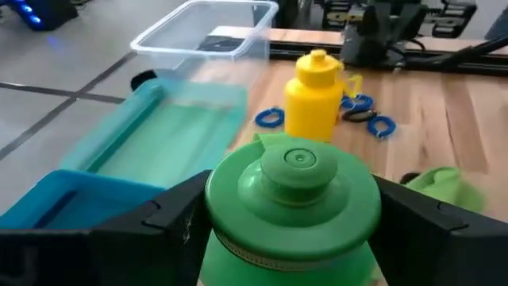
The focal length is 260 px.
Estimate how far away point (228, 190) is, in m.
0.09
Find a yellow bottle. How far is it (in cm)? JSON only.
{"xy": [314, 90], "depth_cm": 39.3}
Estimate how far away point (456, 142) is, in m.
0.49
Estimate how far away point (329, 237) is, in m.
0.07
